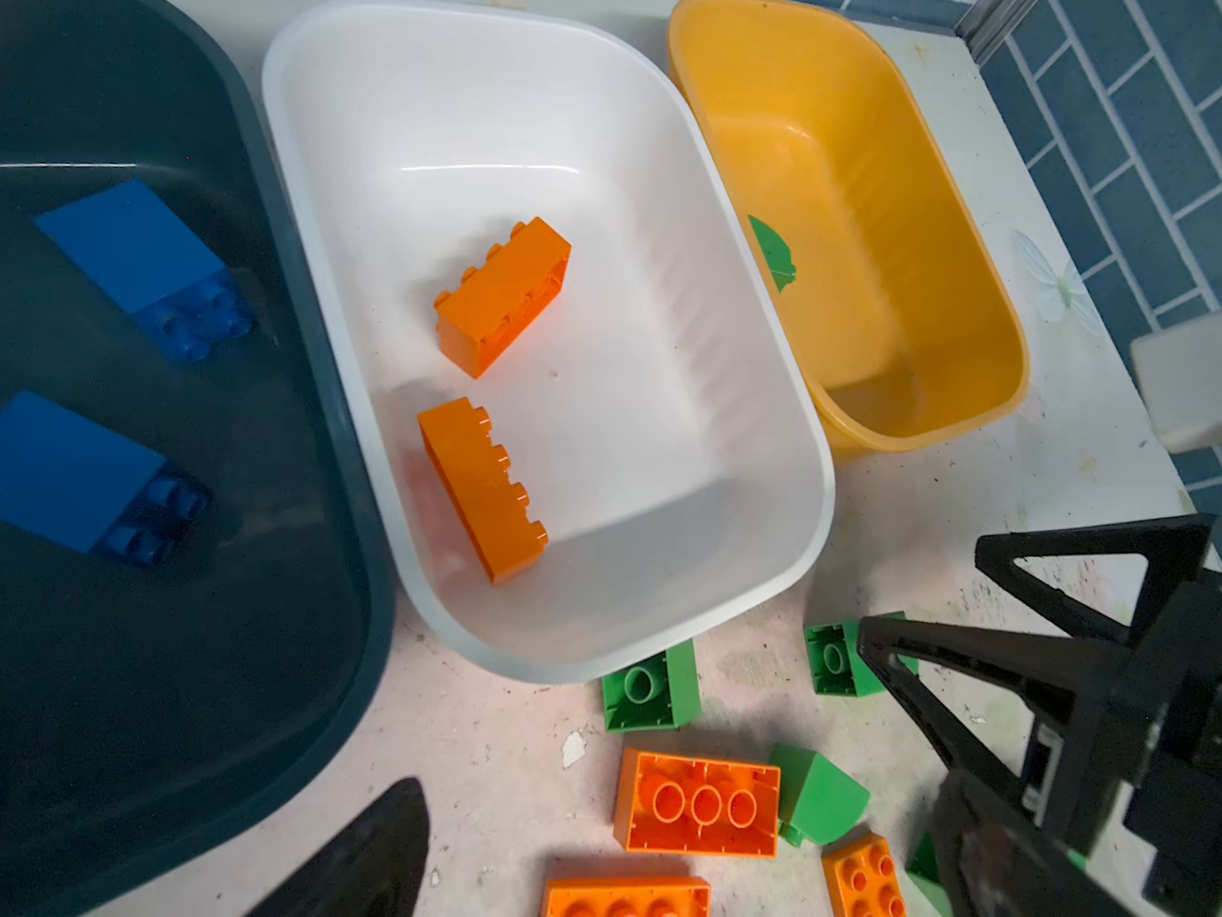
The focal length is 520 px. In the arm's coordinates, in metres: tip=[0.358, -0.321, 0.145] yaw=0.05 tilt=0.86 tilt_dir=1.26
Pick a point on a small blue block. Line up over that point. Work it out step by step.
Small blue block: at (121, 232)
Where the gripper would land: (546, 735)
Error right in the image ≈ -0.155 m
Error up in the image ≈ 0.151 m
Image right, in the arm's axes = (cos(yaw), sin(yaw)) = (cos(0.05), sin(0.05)) = (0.999, 0.050)
Image up, in the arm's axes = (-sin(yaw), cos(yaw)) = (-0.050, 0.999)
Move = error right * image right + error up * image up = -0.155 * (0.999, 0.050) + 0.151 * (-0.050, 0.999) = (-0.162, 0.143) m
Goal = tip + move = (0.358, -0.321) + (-0.162, 0.143) = (0.196, -0.178) m
Length of the move = sqrt((-0.162)^2 + 0.143^2) = 0.216 m
Already lined up (within 0.02 m)? 0.216 >= 0.02, so no
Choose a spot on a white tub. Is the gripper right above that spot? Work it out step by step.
White tub: at (454, 122)
Where the gripper would land: (546, 735)
Error right in the image ≈ -0.065 m
Error up in the image ≈ 0.244 m
Image right, in the arm's axes = (cos(yaw), sin(yaw)) = (cos(0.05), sin(0.05)) = (0.999, 0.050)
Image up, in the arm's axes = (-sin(yaw), cos(yaw)) = (-0.050, 0.999)
Move = error right * image right + error up * image up = -0.065 * (0.999, 0.050) + 0.244 * (-0.050, 0.999) = (-0.077, 0.241) m
Goal = tip + move = (0.358, -0.321) + (-0.077, 0.241) = (0.281, -0.080) m
Length of the move = sqrt((-0.077)^2 + 0.241^2) = 0.253 m
Lined up (within 0.02 m)? 0.253 >= 0.02, so no
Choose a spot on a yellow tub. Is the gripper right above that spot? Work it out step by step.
Yellow tub: at (895, 309)
Where the gripper would land: (546, 735)
Error right in the image ≈ 0.198 m
Error up in the image ≈ 0.227 m
Image right, in the arm's axes = (cos(yaw), sin(yaw)) = (cos(0.05), sin(0.05)) = (0.999, 0.050)
Image up, in the arm's axes = (-sin(yaw), cos(yaw)) = (-0.050, 0.999)
Move = error right * image right + error up * image up = 0.198 * (0.999, 0.050) + 0.227 * (-0.050, 0.999) = (0.186, 0.237) m
Goal = tip + move = (0.358, -0.321) + (0.186, 0.237) = (0.544, -0.084) m
Length of the move = sqrt(0.186^2 + 0.237^2) = 0.301 m
Lined up (within 0.02 m)? 0.301 >= 0.02, so no
